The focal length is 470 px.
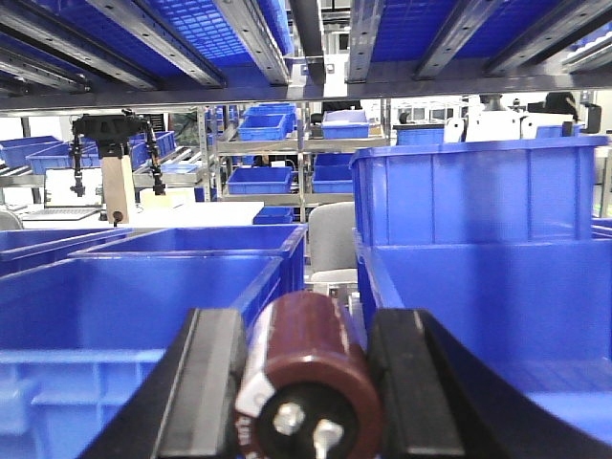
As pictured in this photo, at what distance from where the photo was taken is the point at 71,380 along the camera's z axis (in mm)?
286

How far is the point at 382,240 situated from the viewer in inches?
26.27

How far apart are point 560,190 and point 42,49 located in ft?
2.735

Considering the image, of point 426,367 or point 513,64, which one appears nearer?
point 426,367

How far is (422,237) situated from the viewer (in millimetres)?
659

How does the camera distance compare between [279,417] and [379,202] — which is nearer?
[279,417]

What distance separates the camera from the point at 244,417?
0.299 ft

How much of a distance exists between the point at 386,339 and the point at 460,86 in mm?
951

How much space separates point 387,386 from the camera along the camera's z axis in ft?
0.295

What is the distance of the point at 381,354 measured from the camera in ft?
0.325

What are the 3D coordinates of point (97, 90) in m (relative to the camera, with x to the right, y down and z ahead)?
(-0.459, -0.275, 1.053)

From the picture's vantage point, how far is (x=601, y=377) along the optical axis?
583 millimetres

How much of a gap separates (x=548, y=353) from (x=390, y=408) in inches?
25.04

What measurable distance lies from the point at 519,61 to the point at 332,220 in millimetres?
982

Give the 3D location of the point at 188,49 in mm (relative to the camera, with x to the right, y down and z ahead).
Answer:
(-198, -284, 813)

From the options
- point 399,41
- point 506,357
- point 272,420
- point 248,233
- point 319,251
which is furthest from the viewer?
point 319,251

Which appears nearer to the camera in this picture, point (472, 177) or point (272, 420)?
point (272, 420)

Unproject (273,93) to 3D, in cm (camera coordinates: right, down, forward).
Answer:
(-6.8, -26.5, 103.0)

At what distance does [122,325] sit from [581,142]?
0.688 metres

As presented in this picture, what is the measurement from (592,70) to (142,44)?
842 millimetres

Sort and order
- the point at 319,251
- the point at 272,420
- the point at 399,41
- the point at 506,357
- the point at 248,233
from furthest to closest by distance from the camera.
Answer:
the point at 319,251, the point at 248,233, the point at 399,41, the point at 506,357, the point at 272,420

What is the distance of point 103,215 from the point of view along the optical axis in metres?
1.964

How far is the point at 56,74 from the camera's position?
3.046 ft
